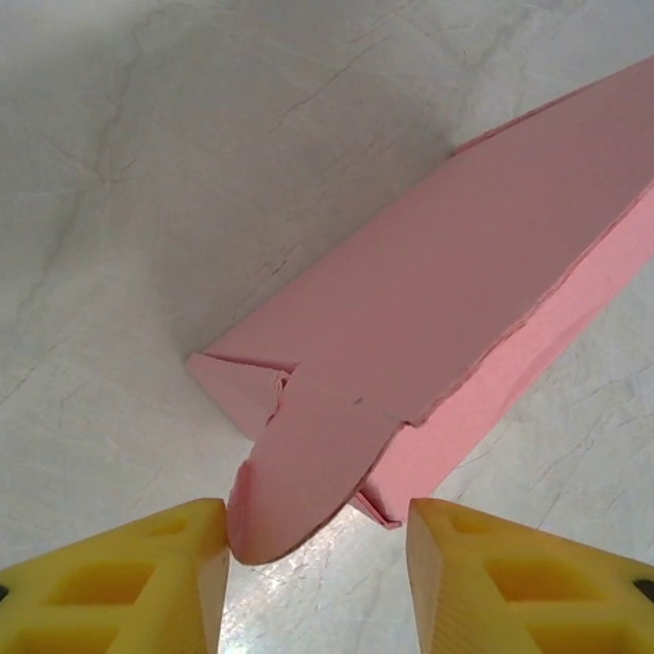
Q1. The box at pixel (x=474, y=293): how far in front of the fingers, along the direction the hand points?
A1. 1.8 cm

Q2. What lateral offset separates the box at pixel (x=474, y=293) from the gripper's fingertips?
A2. right 2.7 cm

Q3. What is the up/down distance the TCP must travel in the tool frame to align with the box at pixel (x=474, y=293)?
A3. up 3.6 cm

